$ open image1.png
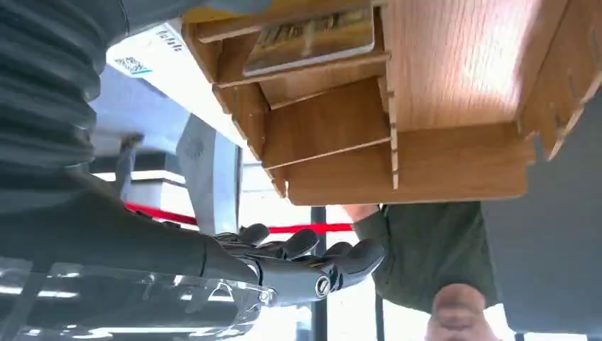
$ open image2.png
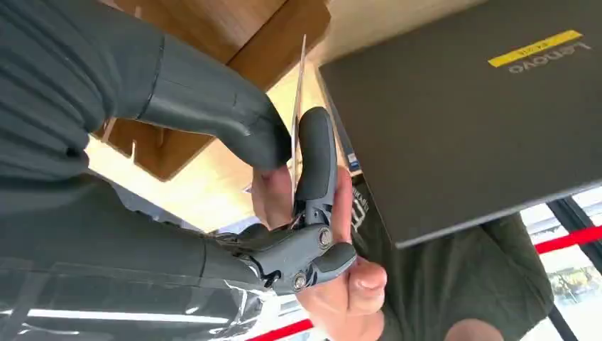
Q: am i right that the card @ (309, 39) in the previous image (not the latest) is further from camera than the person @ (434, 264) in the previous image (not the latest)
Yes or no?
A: No
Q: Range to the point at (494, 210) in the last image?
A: 6.8 inches
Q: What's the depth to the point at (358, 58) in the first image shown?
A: 6.1 inches
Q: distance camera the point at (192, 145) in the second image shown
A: 10.7 inches
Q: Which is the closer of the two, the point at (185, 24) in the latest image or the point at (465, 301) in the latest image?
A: The point at (185, 24) in the latest image
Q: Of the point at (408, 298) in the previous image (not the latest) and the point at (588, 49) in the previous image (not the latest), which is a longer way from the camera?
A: The point at (408, 298) in the previous image (not the latest)
